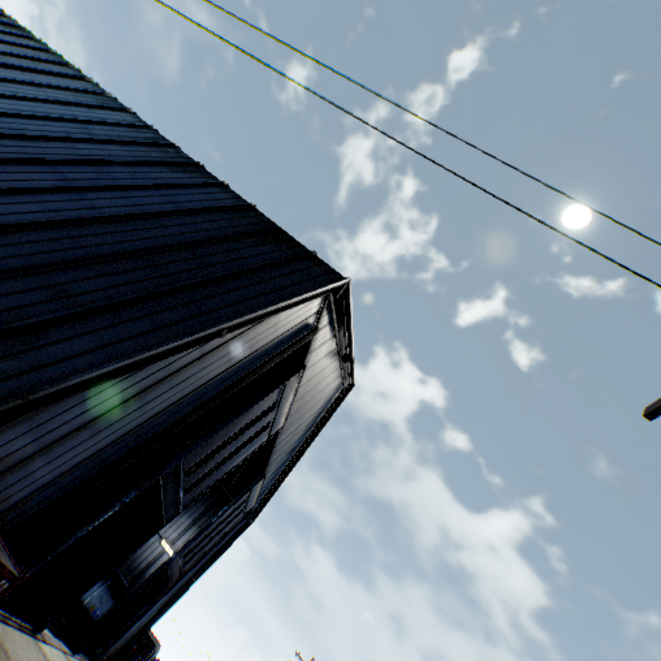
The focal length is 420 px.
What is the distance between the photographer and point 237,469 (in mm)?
29344

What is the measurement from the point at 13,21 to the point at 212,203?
1671 centimetres

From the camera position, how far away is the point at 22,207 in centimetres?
894

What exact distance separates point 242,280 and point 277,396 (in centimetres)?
626

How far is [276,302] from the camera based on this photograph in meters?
10.2

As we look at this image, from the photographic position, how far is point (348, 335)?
56.8 ft

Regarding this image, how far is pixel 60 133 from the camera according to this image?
40.2ft

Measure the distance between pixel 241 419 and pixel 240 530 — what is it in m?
18.5

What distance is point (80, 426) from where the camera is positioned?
7730mm

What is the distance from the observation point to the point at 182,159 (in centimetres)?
1449

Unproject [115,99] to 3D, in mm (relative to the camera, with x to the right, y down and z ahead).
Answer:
(-8903, -9402, 16273)

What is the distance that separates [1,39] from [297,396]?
1931 cm

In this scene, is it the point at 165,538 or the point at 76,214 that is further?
the point at 165,538

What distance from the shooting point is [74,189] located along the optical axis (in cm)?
1026

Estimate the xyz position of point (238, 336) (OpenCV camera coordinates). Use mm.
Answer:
(-2387, 144, 10317)

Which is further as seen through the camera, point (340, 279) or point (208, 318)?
point (340, 279)

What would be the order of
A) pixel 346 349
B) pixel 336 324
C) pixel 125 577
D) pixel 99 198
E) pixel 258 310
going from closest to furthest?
1. pixel 258 310
2. pixel 99 198
3. pixel 336 324
4. pixel 346 349
5. pixel 125 577

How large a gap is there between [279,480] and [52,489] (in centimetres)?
2052

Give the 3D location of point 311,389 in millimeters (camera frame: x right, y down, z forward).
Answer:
(-1043, 2718, 19219)

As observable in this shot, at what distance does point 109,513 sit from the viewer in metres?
10.7

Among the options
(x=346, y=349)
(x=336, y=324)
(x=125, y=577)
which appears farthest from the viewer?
(x=125, y=577)

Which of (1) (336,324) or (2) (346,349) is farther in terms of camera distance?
(2) (346,349)

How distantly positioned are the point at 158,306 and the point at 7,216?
3.89 meters
